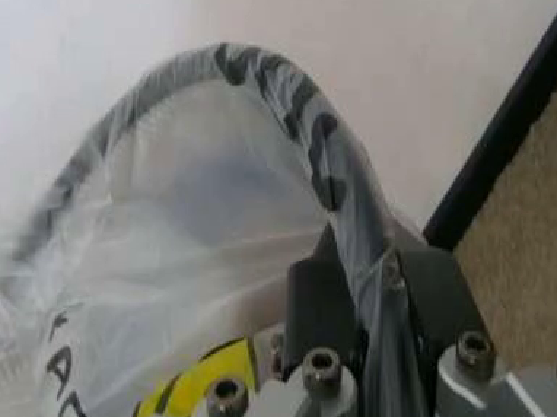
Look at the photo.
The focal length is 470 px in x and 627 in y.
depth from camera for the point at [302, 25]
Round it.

39 cm.

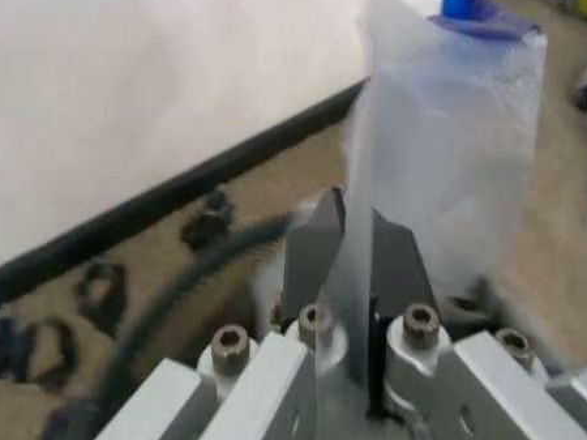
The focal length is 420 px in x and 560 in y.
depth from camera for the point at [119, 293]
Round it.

52 cm.

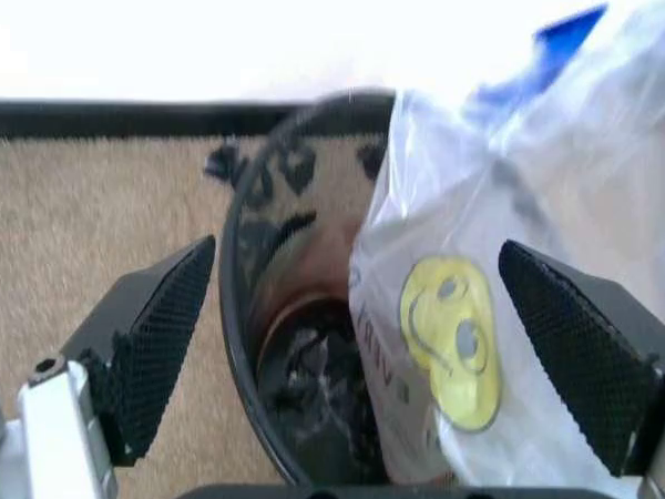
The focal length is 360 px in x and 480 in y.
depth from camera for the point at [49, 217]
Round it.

45 cm.

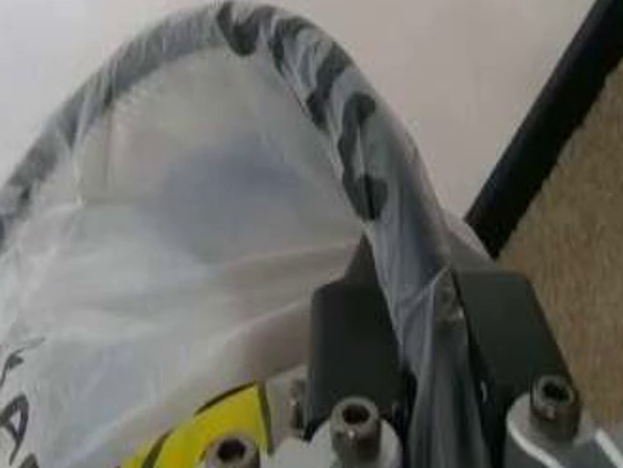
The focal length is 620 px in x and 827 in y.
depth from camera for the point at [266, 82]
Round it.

15 cm.

